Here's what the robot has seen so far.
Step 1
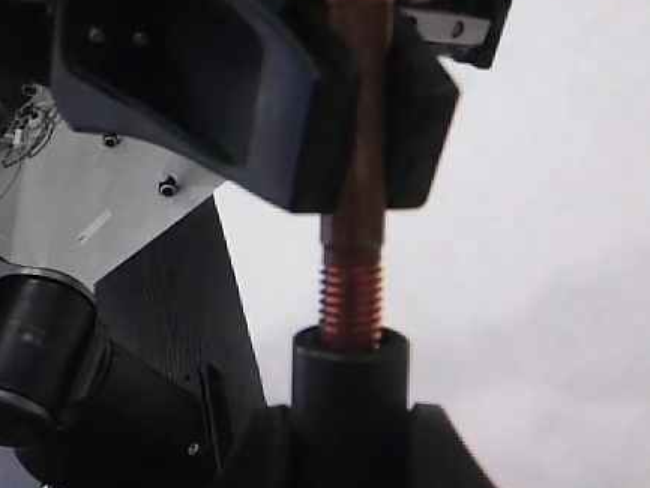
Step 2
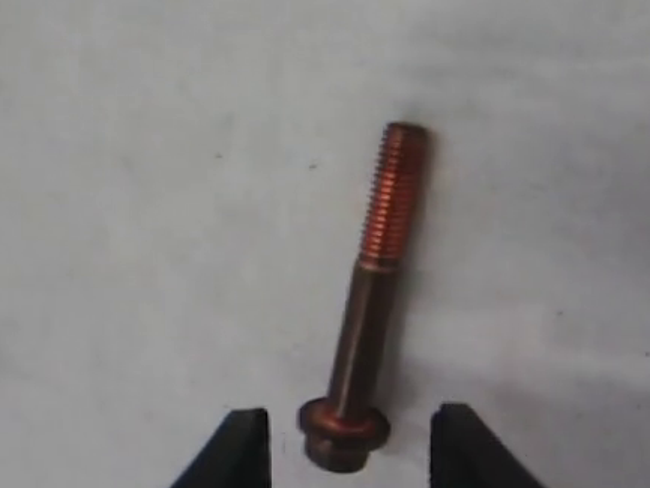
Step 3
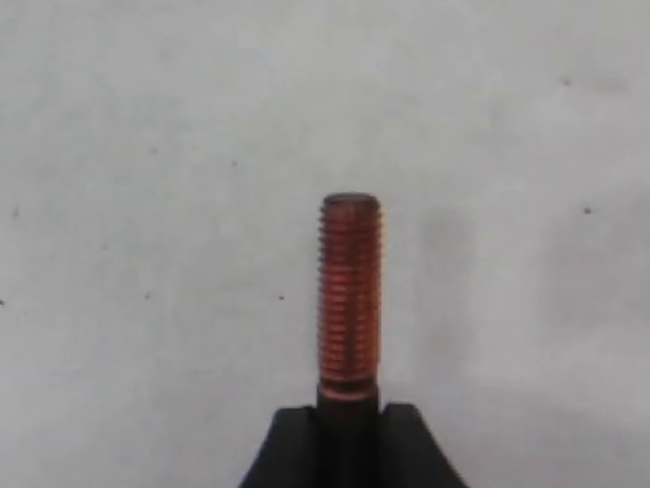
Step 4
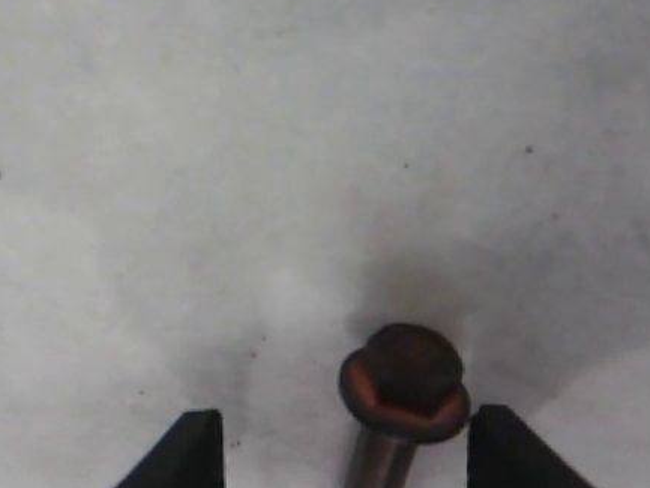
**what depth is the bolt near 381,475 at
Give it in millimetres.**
127 mm

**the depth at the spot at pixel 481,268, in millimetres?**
117 mm

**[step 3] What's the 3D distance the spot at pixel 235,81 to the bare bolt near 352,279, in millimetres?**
52 mm

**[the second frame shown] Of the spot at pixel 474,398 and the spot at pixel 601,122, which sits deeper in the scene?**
the spot at pixel 474,398

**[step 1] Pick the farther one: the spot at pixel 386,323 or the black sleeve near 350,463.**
the spot at pixel 386,323

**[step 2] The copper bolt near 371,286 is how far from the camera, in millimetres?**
145 mm

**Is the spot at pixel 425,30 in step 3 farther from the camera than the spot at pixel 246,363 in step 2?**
no

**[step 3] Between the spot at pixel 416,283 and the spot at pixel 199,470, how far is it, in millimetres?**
61 mm

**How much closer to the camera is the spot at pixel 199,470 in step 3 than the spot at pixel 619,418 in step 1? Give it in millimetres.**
200 mm

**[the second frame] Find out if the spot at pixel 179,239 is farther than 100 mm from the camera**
yes

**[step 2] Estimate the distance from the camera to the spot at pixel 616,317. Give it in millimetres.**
139 mm

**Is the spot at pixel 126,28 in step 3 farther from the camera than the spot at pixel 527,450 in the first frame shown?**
no

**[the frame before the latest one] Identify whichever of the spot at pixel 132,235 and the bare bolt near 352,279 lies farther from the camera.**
the spot at pixel 132,235

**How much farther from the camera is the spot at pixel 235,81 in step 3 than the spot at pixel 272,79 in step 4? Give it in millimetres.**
28 mm

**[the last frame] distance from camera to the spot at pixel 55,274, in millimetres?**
119 mm

